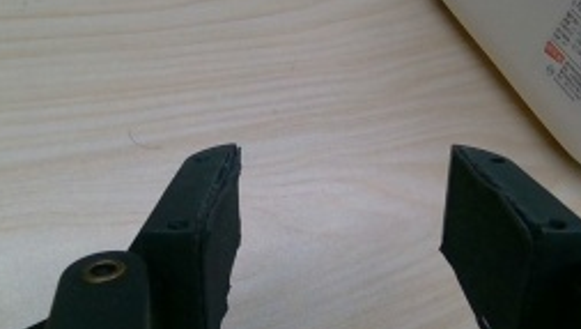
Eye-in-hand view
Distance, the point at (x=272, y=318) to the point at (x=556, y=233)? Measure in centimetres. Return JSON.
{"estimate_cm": 9.5}

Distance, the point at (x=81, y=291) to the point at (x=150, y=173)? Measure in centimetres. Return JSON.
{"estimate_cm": 11.0}

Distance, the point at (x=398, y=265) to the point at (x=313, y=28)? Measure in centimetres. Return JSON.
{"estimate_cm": 12.0}

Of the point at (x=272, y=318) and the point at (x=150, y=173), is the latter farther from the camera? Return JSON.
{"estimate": true}

